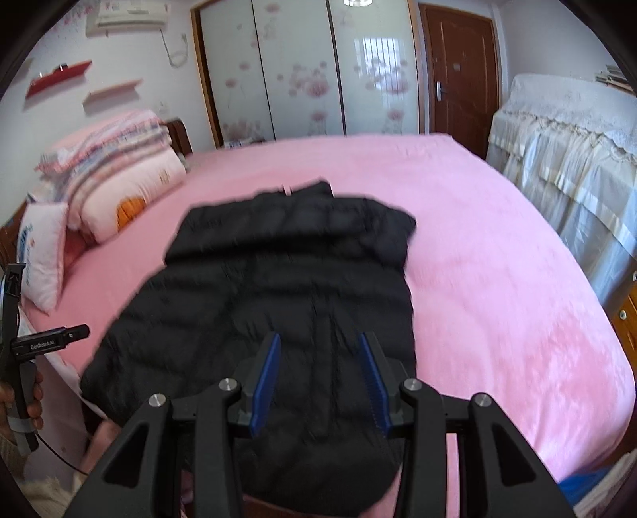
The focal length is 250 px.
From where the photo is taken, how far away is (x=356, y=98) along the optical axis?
168.3 centimetres

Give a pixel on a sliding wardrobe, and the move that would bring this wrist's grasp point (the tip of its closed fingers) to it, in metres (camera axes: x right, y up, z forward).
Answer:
(303,72), offset (-0.135, 1.808, 1.466)

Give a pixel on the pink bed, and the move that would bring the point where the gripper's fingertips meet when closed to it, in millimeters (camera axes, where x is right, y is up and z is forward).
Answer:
(498, 255), offset (327, 71, 228)

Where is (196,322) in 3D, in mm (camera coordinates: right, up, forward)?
(-171, -66, 306)

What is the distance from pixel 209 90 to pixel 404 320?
2.73 meters

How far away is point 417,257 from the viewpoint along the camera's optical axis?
0.39 m

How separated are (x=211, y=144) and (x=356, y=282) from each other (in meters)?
2.51

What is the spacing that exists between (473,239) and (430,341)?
257 mm

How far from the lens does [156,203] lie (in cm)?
89.1

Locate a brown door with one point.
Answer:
(458, 68)

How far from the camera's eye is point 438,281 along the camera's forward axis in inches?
13.44

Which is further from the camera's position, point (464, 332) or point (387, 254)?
point (387, 254)

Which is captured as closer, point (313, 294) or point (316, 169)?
point (313, 294)

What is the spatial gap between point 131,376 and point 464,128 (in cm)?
312.2

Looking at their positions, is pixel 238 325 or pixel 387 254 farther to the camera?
pixel 387 254

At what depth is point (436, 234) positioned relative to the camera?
432mm

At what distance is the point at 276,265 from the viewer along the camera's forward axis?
0.36m

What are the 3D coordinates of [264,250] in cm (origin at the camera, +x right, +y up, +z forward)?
(-8.7, 4.0, 39.0)

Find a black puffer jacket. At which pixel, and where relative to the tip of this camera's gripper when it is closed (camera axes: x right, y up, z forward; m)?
[279,287], offset (-0.053, 0.019, 0.195)

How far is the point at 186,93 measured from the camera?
1.56 metres

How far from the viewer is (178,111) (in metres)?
1.54
